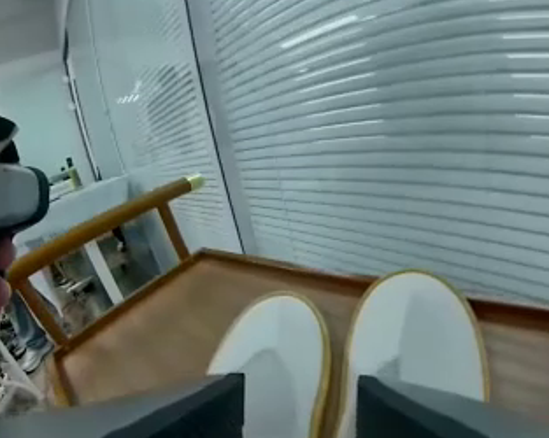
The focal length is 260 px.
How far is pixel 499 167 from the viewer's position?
0.23 meters

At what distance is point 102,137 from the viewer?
161.8cm

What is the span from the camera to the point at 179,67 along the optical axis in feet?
2.12

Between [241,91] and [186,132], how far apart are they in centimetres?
27.6

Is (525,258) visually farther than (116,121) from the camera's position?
No

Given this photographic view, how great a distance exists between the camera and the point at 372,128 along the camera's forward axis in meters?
0.34

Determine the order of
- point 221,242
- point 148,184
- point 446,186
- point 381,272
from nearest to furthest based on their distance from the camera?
1. point 446,186
2. point 381,272
3. point 221,242
4. point 148,184

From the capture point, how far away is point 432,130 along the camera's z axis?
279 mm

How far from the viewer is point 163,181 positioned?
999 mm

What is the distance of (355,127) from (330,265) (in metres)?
0.26

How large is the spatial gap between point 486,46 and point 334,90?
0.679 ft

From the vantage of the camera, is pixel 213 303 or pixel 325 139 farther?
pixel 325 139

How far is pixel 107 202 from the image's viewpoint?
1.26 metres

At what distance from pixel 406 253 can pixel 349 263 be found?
11.6cm

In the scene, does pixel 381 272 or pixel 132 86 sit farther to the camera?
pixel 132 86

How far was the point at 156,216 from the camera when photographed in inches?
49.32

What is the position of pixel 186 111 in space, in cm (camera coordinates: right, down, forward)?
(-23.6, -28.9, 68.8)

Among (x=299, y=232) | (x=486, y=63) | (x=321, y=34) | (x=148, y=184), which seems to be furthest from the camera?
(x=148, y=184)

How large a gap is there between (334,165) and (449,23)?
0.25 meters

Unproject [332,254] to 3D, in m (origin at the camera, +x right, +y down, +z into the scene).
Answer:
(0.108, 0.067, 0.481)

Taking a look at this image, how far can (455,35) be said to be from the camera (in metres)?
0.22

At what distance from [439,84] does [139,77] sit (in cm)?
96.3

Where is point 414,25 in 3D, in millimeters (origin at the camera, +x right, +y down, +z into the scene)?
(153, -230, 248)
